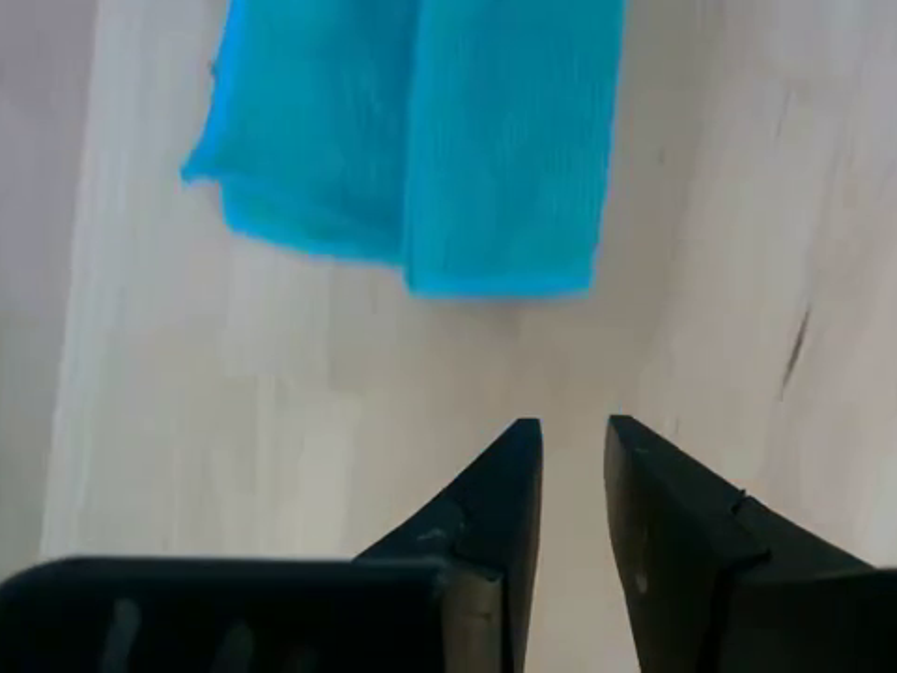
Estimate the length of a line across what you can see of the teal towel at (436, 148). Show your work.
Physical size ≈ 12.8 cm
Opposite edges: (197, 148), (608, 148)
Size in pixels = 608 - 197 = 411 px
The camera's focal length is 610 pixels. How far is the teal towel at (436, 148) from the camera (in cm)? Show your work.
Depth = focal length × physical size / size in pixels = 610 × 12.8 / 411 = 19.0 cm
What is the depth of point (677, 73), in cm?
20.0
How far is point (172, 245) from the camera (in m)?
0.188
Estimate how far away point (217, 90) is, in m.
0.183
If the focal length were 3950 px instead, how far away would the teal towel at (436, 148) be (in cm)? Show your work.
Depth = focal length × physical size / size in pixels = 3950 × 12.8 / 411 = 123.0 cm
